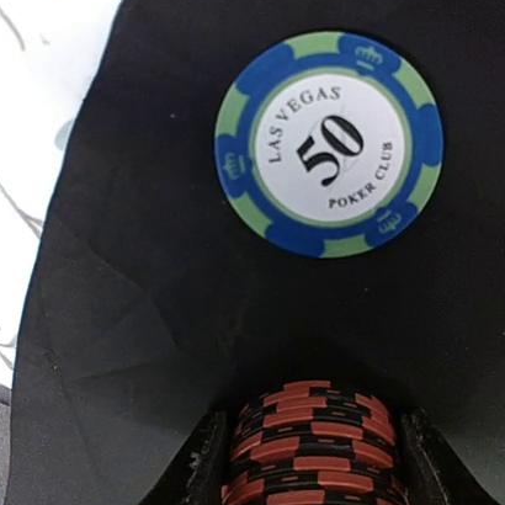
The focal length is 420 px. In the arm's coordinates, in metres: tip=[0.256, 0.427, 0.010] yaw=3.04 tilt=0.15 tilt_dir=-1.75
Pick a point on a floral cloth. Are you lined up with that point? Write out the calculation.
Floral cloth: pixel (16, 3)
Where the gripper would land: (315, 431)
Offset right in the image ≈ -0.059 m
Offset up in the image ≈ 0.102 m
Image right, in the arm's axes = (cos(yaw), sin(yaw)) = (cos(3.04), sin(3.04)) = (-0.995, 0.101)
Image up, in the arm's axes = (-sin(yaw), cos(yaw)) = (-0.101, -0.995)
Move = offset right × image right + offset up × image up = -0.059 × (-0.995, 0.101) + 0.102 × (-0.101, -0.995) = (0.048, -0.107) m
Target = tip + move = (0.256, 0.427) + (0.048, -0.107) = (0.304, 0.320) m
Length of the move = √(0.048² + (-0.107)²) = 0.117 m
Lined up (within 0.02 m)? 0.117 ≥ 0.02, so no
